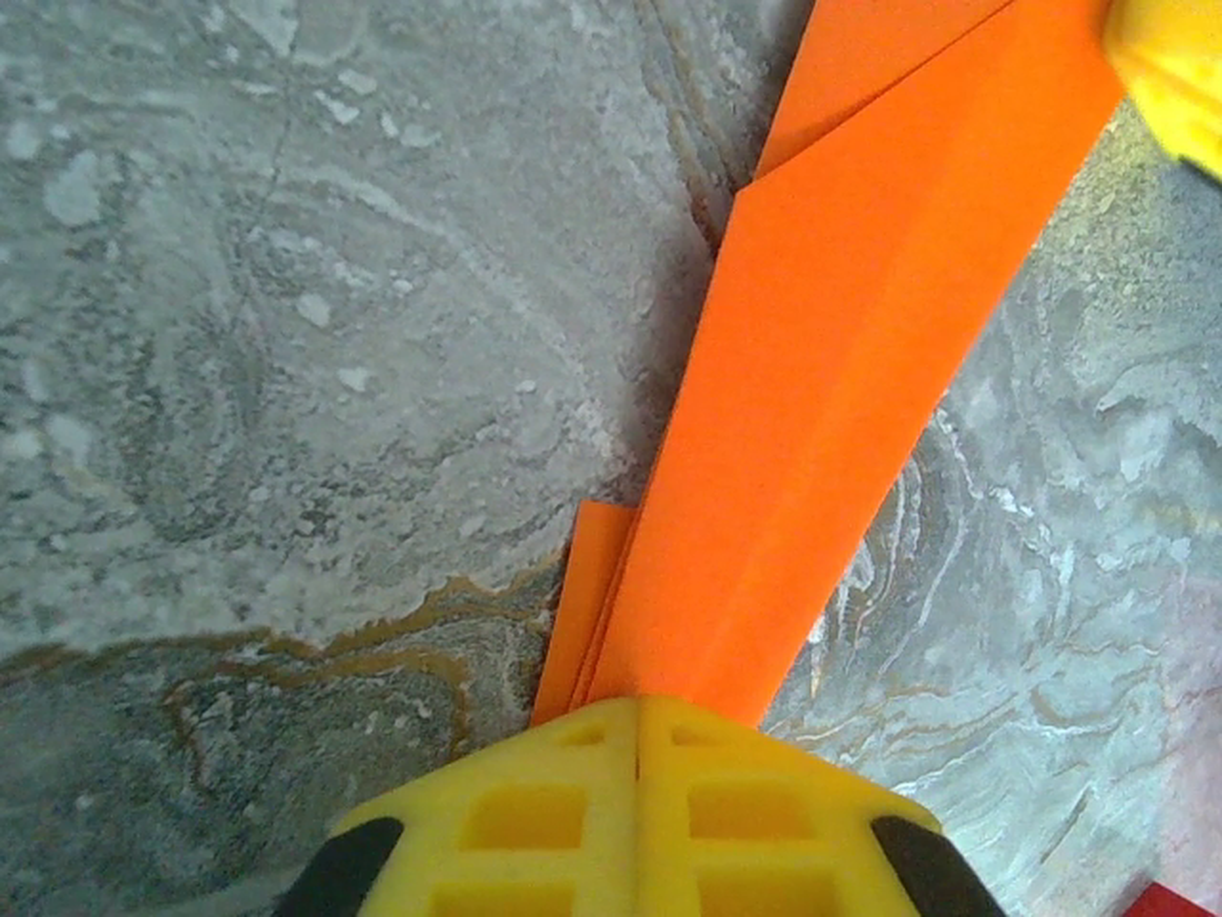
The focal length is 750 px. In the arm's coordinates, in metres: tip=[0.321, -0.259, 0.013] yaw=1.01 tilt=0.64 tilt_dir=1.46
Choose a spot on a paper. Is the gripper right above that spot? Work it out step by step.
Paper: at (841, 383)
Going straight down, the gripper lands at: (623, 735)
Offset right in the image ≈ 0.023 m
Offset up in the image ≈ 0.044 m
Image right, in the arm's axes = (cos(yaw), sin(yaw)) = (cos(1.01), sin(1.01)) = (0.532, 0.847)
Image up, in the arm's axes = (-sin(yaw), cos(yaw)) = (-0.847, 0.532)
Move = offset right × image right + offset up × image up = 0.023 × (0.532, 0.847) + 0.044 × (-0.847, 0.532) = (-0.025, 0.043) m
New position = tip + move = (0.321, -0.259) + (-0.025, 0.043) = (0.296, -0.216) m
Length of the move = √((-0.025)² + 0.043²) = 0.050 m
Lined up (within 0.02 m)? 0.050 ≥ 0.02, so no
